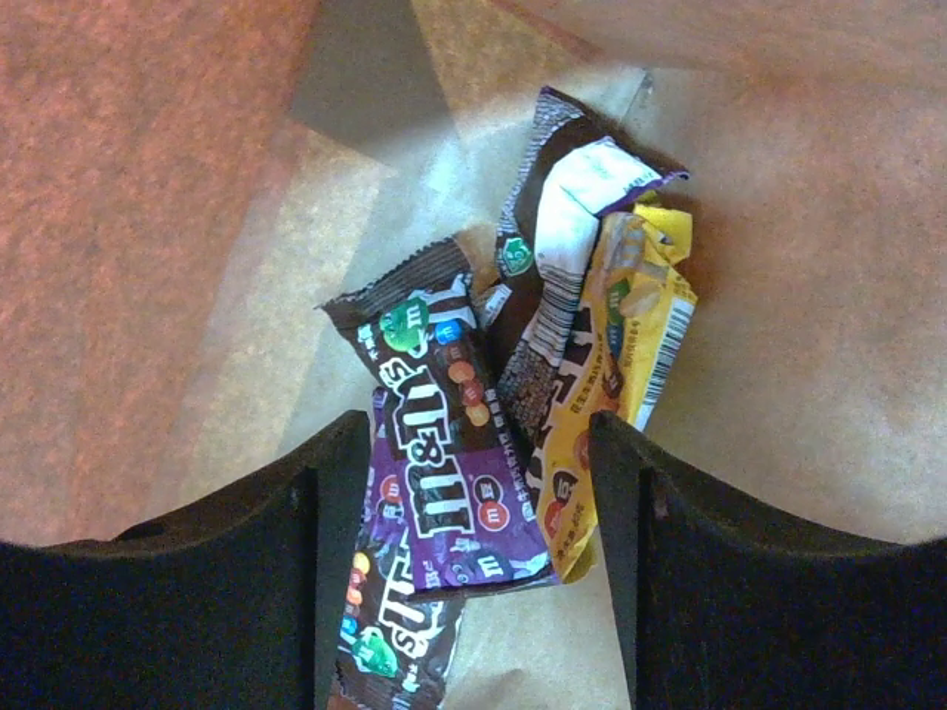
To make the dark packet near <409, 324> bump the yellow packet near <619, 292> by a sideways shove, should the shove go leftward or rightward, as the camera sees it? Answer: Rightward.
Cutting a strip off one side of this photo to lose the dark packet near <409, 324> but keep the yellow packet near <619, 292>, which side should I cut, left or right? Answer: Left.
